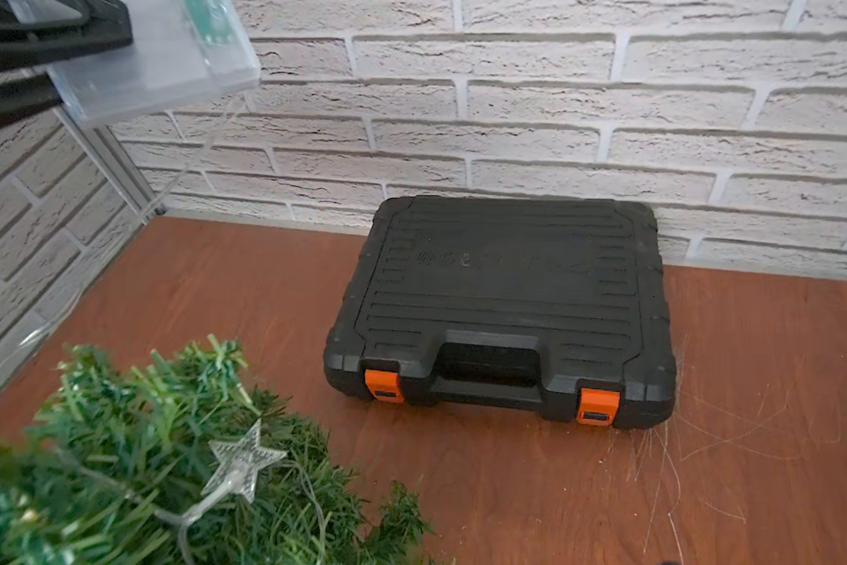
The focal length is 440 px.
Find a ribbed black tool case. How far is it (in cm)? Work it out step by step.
Position in the image: (504, 304)
Opposite edges: (348, 288), (668, 318)
Span in pixels = √((668 − 348)² + (318 − 288)²) = 321 px
Actual span ≈ 35.1 cm
Distance from the camera = focal length × actual span ÷ span in pixels = 440 × 35.1 ÷ 321 = 48.1 cm
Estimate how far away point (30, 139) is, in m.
0.63
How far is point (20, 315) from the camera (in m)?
0.64
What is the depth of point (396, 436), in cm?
48.6
